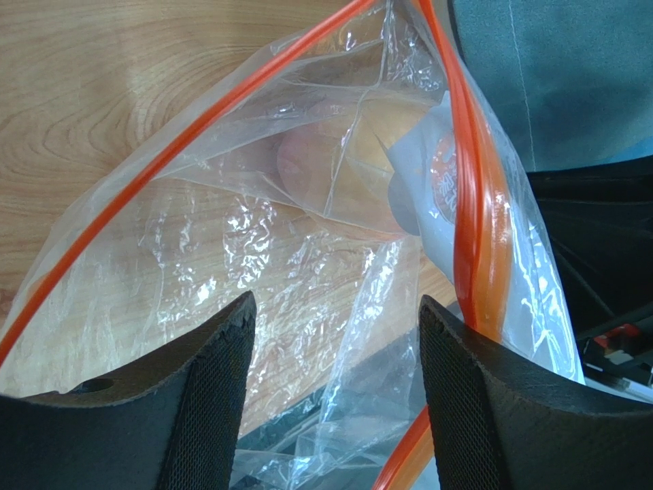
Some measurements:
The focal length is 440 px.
How much distance separates the camera from the spot at 567,393? Tell me briefly.
Approximately 7.1 cm.
Which lies at a shorter distance from the camera: the spot at 243,218 or the spot at 21,274? Tell me briefly.
Should be the spot at 21,274.
Tell me how far into the scene the spot at 490,450 sits, measured from the camera. Tell me briefly.
Around 7.7 cm.
For the log: distance between the spot at 490,450 and the spot at 21,274? Tell me briefly.
Straight line: 15.1 cm.
Which is farther from the spot the photo was taken from, the spot at 558,107 or the spot at 173,407? Answer in a sentence.
The spot at 558,107 is the farther one.
